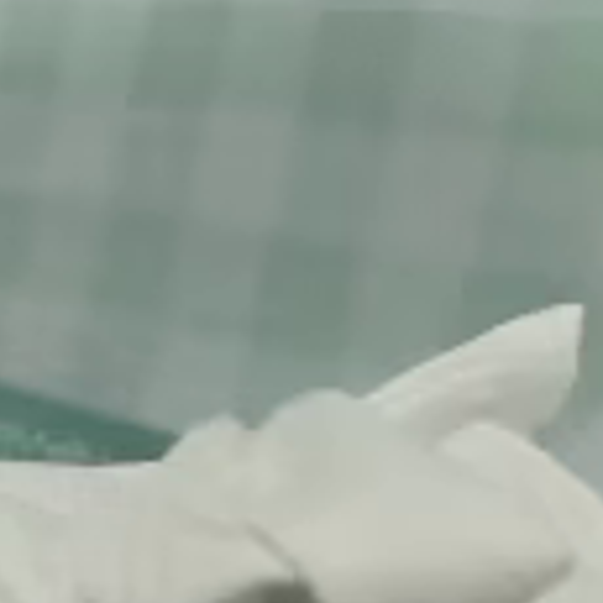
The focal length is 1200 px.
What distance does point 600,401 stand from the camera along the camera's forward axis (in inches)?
15.42

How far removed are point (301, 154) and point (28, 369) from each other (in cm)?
14.8

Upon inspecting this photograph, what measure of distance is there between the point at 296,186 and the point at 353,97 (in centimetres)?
3.7

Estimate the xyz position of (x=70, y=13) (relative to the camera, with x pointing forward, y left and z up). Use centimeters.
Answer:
(51.0, 9.7, 12.1)

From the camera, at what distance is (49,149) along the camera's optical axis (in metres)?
0.508

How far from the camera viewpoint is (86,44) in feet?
1.657

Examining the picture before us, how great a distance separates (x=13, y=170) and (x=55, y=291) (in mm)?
59

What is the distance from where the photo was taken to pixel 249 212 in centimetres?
46.1

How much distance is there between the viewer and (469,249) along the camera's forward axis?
0.419 meters

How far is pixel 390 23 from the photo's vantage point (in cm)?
44.5

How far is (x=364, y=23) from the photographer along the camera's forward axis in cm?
45.0

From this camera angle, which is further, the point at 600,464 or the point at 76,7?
the point at 76,7

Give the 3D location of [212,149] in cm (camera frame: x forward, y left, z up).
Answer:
(47.1, 3.5, 5.9)

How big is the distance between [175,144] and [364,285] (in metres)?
0.101

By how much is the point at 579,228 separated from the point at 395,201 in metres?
0.064

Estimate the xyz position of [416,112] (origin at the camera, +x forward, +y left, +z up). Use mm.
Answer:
(436, -39, 65)

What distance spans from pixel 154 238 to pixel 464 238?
0.414 ft

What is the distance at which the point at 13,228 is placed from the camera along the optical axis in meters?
0.513

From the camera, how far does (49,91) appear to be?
1.677ft
